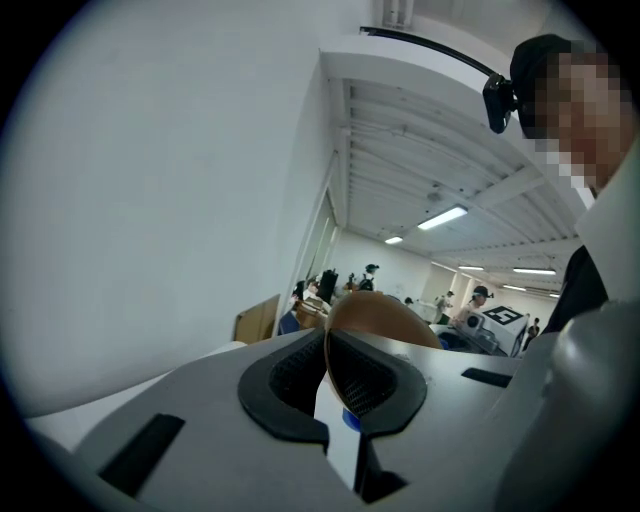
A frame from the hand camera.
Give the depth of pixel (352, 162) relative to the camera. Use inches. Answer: About 78.0 inches from the camera.
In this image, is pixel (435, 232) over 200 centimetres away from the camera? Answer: Yes
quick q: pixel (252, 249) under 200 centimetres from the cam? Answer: Yes
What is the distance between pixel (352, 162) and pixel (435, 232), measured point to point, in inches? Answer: That's roughly 111.2 inches.
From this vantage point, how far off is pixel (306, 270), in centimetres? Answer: That's 319.1 centimetres.
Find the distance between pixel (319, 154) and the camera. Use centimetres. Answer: 121.5 centimetres from the camera.
